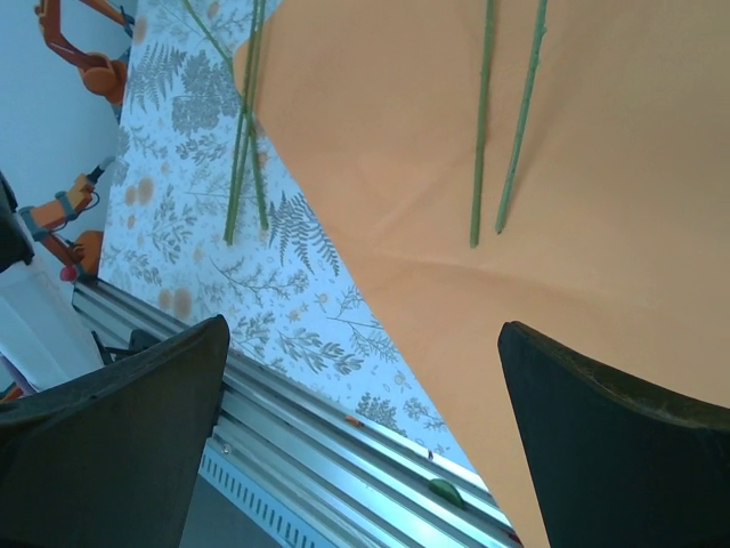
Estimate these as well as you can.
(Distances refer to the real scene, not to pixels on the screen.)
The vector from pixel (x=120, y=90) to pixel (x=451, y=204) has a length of 645 mm.
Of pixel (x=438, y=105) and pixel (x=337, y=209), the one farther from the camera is pixel (x=337, y=209).
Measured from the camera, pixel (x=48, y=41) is 637 mm away.
